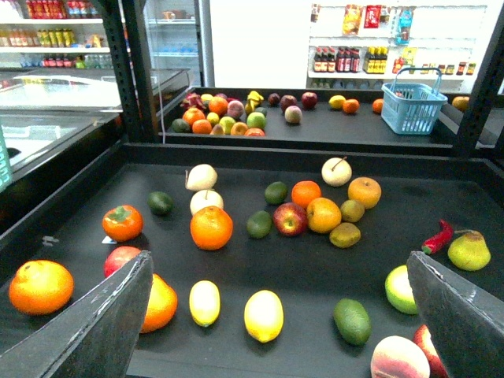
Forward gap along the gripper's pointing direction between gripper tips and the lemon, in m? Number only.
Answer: 0.267
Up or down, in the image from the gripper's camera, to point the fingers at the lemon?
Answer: down
